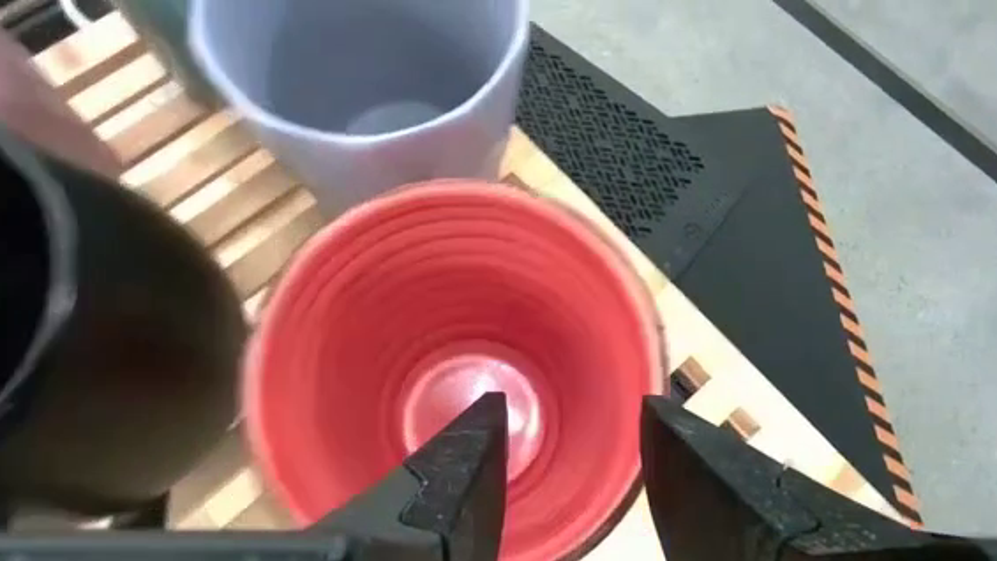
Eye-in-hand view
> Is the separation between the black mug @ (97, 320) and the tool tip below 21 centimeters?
Yes
